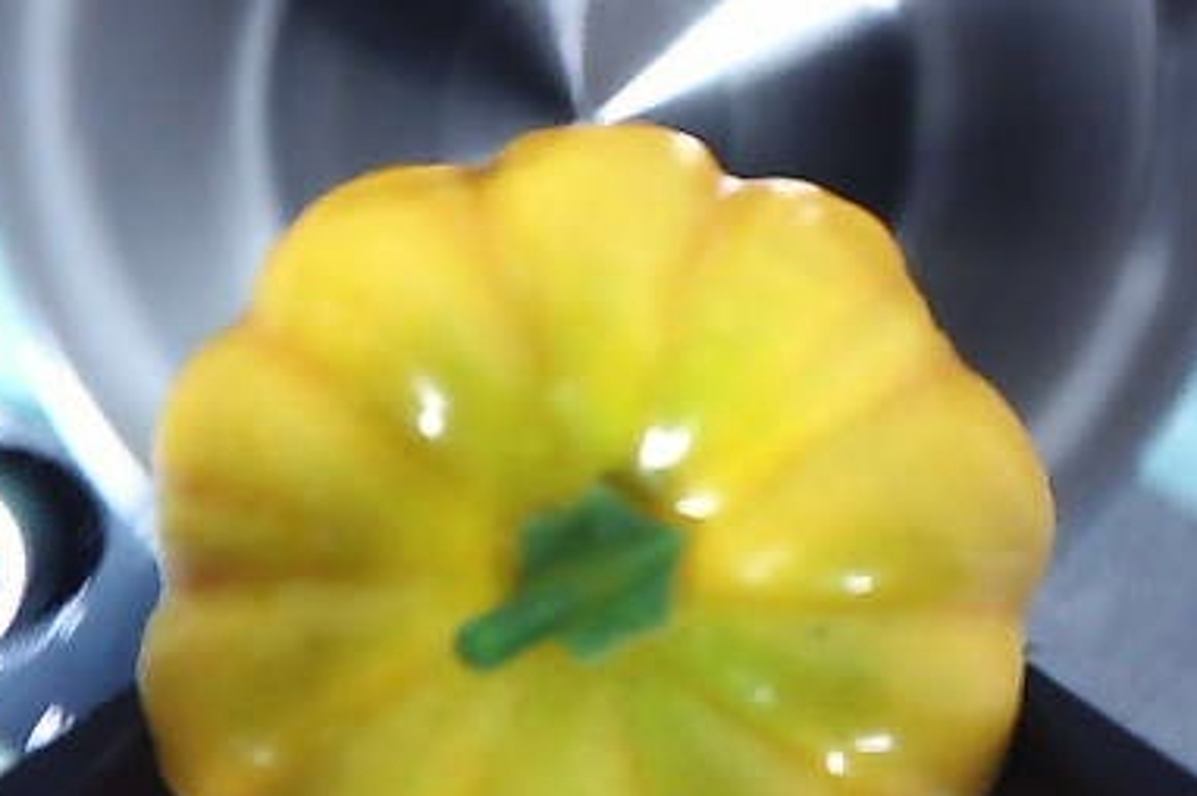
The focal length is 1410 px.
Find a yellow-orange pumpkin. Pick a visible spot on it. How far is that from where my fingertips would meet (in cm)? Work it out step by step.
Where the fingertips would meet: pixel (591, 710), depth: about 12.3 cm
Yellow-orange pumpkin: pixel (587, 581), depth: about 10.6 cm
Ahead = object depth - fingertip depth = 10.6 - 12.3 = -1.7 cm
Right of the fingertips: about 0.0 cm
Down from the fingertips: about -1.4 cm
Total distance = sqrt(ahead^2 + right^2 + down^2) = sqrt((-1.7)^2 + 0.0^2 + (-1.4)^2) = 2.2 cm
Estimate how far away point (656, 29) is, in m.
0.223
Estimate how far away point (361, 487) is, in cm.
10.7
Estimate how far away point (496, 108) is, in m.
0.225
